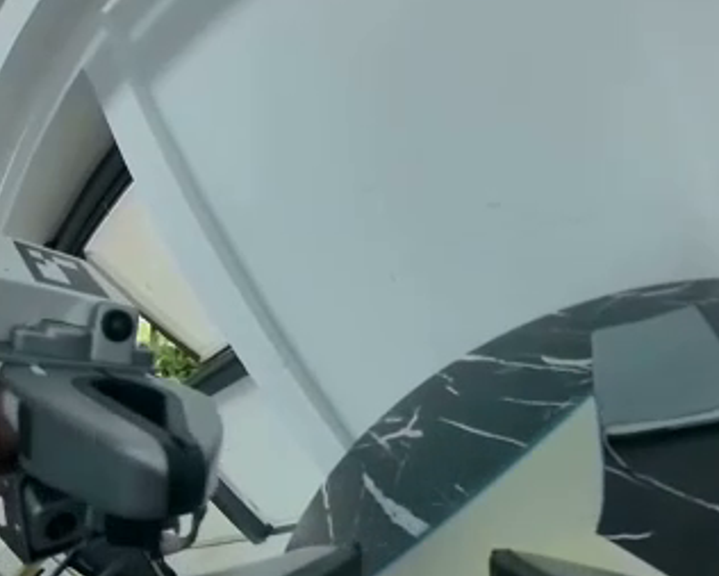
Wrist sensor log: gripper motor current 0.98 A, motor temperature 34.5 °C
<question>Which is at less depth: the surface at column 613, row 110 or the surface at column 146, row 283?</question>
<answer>Of the surface at column 146, row 283 and the surface at column 613, row 110, the one nearer the lens is the surface at column 613, row 110.</answer>
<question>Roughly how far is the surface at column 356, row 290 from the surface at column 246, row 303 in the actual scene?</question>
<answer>The surface at column 356, row 290 and the surface at column 246, row 303 are 9.7 inches apart.</answer>
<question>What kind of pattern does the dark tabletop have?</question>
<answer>White marble-like veins</answer>
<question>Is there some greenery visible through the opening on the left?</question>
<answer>Yes, a little</answer>
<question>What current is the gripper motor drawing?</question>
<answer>The gripper motor is drawing 0.98 A.</answer>
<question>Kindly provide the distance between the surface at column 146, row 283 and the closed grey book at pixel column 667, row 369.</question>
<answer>The closed grey book at pixel column 667, row 369 lies at a distance from the surface at column 146, row 283 of about 70.0 inches.</answer>
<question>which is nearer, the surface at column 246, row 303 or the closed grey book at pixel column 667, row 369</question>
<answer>Between the surface at column 246, row 303 and the closed grey book at pixel column 667, row 369, the one that comes first in depth is the closed grey book at pixel column 667, row 369.</answer>
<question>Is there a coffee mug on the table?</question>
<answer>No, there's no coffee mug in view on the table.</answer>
